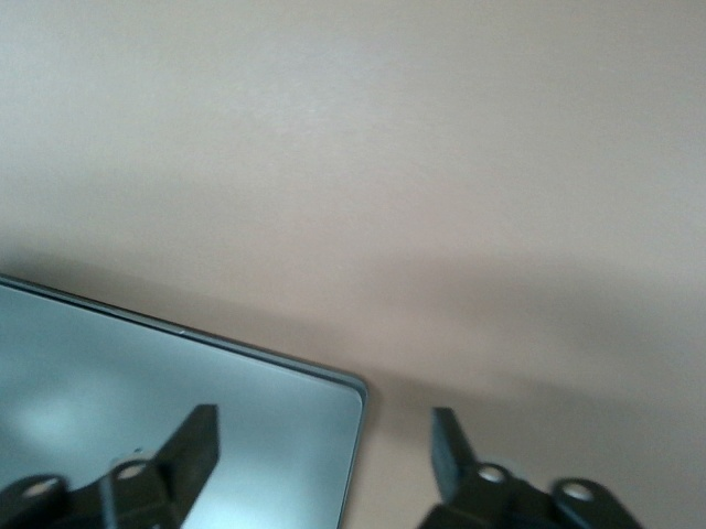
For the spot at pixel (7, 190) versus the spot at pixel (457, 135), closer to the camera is the spot at pixel (457, 135).
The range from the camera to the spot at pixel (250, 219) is 26.0 cm.
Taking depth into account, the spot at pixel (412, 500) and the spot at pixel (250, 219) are 20.2 cm apart.
